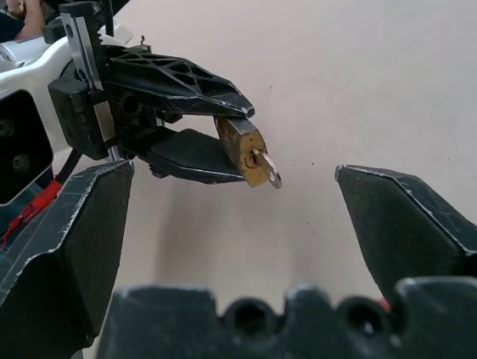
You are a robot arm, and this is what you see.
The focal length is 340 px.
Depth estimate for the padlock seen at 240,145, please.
~12.3 centimetres
